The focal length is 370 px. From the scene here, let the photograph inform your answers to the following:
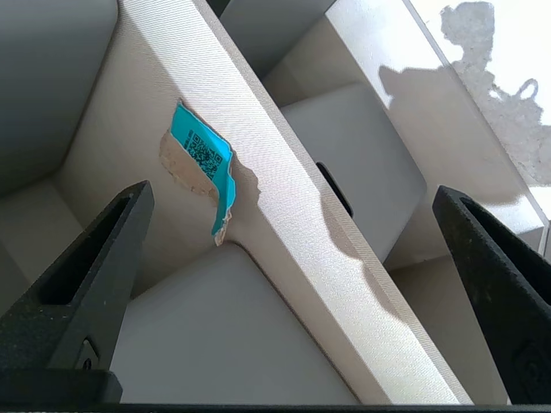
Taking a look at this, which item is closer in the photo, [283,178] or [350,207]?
[283,178]

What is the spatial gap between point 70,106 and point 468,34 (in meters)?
0.556

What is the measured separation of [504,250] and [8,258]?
0.613m

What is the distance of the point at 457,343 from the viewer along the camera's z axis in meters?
0.449

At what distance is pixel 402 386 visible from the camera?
1.101ft

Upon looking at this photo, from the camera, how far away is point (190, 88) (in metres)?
0.328

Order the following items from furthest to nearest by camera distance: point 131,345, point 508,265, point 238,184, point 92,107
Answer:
point 92,107
point 238,184
point 131,345
point 508,265

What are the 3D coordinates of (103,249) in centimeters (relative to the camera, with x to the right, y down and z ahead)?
(-4.3, 1.1, 9.1)

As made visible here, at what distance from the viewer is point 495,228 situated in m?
0.108

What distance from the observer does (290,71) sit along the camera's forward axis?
0.708 m

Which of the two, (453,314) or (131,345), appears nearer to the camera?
(131,345)

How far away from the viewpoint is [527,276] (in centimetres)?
9.6

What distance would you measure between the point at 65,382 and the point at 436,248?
71.7 cm

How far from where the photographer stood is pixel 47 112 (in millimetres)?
372

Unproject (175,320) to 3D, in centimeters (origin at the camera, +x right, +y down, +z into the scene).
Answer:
(-8.0, 9.0, 29.2)

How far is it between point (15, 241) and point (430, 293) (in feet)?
2.091

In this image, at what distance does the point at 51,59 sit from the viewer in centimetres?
30.6

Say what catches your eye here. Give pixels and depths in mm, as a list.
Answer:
- small teal paper scrap (202, 155): 350 mm
